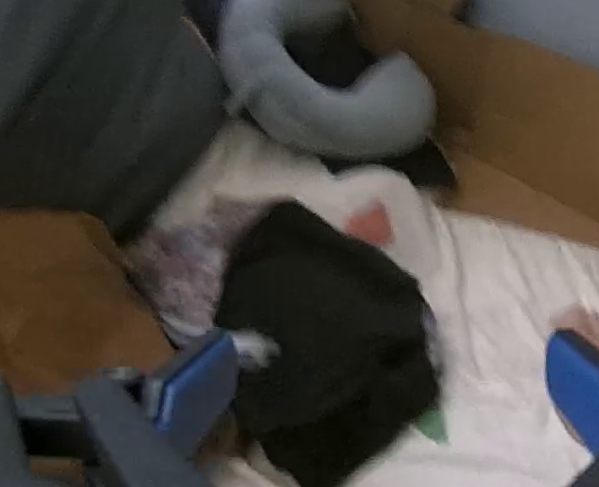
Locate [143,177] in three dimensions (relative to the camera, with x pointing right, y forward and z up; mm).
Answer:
(-190, 736, 76)

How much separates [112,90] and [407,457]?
1.681ft

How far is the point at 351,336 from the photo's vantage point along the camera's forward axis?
630 millimetres

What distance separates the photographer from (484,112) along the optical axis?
0.890 metres

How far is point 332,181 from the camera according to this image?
2.606 ft

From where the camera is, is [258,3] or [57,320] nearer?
[57,320]

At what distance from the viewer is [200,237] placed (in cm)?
69.8

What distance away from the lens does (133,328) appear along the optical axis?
1.956ft

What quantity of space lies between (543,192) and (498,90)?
17.4 centimetres

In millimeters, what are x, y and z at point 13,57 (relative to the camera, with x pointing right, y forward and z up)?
(-299, 570, 180)

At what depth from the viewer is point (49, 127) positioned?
2.066ft

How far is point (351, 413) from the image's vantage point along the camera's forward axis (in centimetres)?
59.8

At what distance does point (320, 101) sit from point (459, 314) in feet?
1.030

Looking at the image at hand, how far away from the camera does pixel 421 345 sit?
649 mm

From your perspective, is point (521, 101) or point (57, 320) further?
point (521, 101)

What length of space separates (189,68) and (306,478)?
0.492 metres

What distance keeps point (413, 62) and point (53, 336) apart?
606mm

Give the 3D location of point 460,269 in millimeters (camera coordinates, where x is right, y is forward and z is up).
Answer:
(202, 772, -34)

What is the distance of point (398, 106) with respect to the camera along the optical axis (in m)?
0.811

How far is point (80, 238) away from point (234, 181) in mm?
251

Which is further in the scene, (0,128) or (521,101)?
(521,101)
